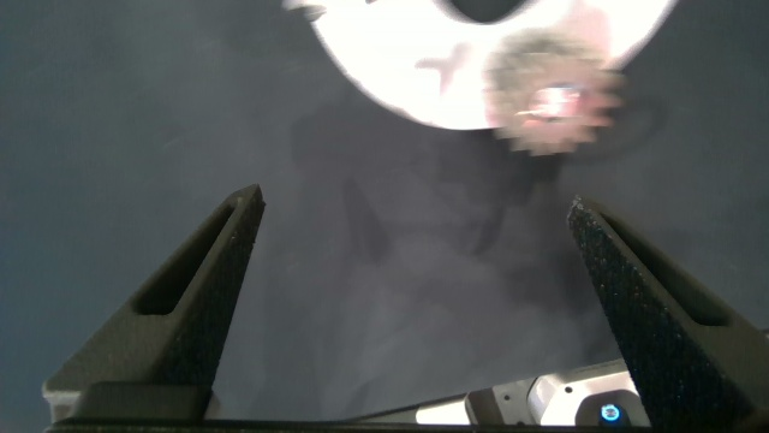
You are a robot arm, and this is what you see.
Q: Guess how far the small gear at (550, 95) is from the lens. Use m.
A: 0.142 m
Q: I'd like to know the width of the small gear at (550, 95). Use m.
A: 0.046 m
